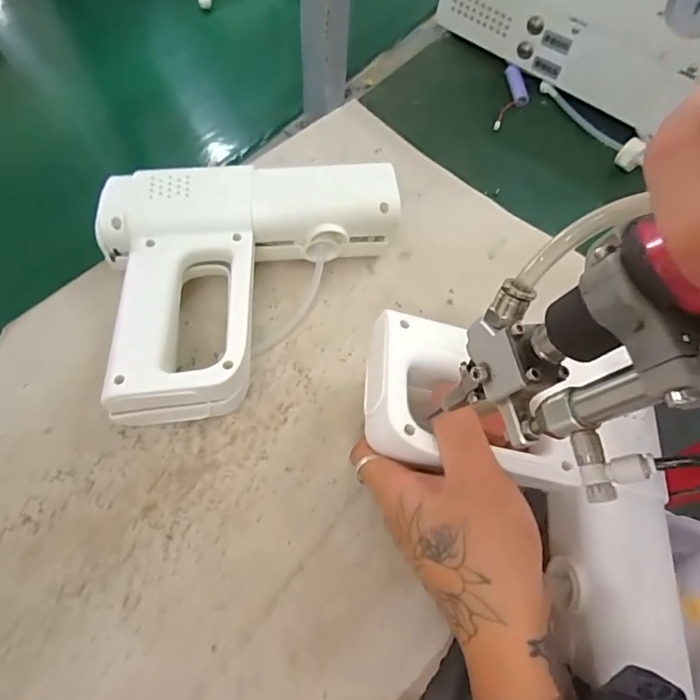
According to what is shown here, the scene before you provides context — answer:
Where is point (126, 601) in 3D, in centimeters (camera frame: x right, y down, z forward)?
(-13.2, 14.9, 29.3)

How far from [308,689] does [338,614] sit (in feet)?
0.138

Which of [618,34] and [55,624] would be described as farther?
[618,34]

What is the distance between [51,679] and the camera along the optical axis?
272 mm

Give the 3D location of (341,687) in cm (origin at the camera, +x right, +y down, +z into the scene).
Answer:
(-0.5, 19.4, 28.4)

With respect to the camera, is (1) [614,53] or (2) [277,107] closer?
(1) [614,53]

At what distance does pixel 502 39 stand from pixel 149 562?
56.6 cm

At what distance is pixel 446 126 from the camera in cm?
48.2

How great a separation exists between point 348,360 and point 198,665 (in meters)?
0.212

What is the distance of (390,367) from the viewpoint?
279mm

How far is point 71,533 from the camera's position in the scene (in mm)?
308

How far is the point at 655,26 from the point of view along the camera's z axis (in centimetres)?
41.6

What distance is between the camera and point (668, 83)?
44.2cm

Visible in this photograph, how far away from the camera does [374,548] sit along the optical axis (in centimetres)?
31.3

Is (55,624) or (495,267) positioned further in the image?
(495,267)

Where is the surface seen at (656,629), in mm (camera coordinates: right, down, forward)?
(155, 142, 250)

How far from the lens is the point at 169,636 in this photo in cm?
28.7

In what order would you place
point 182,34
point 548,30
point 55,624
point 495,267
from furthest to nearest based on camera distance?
point 182,34 → point 548,30 → point 495,267 → point 55,624

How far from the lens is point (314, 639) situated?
0.293m

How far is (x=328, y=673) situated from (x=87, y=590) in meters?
0.151

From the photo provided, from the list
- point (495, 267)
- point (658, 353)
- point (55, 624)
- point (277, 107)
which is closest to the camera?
point (658, 353)

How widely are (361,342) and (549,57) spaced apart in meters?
0.358

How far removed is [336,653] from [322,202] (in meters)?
0.292
